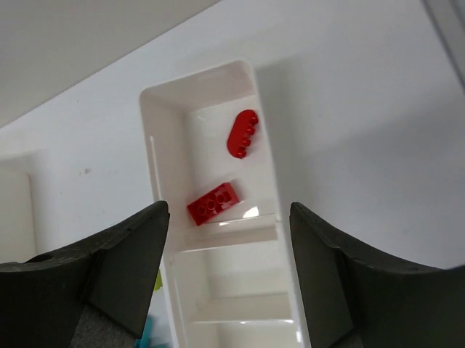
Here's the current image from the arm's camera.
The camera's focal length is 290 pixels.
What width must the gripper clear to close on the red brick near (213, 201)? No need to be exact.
Probably around 3 centimetres.

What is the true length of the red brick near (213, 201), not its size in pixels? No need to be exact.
Probably 7 centimetres.

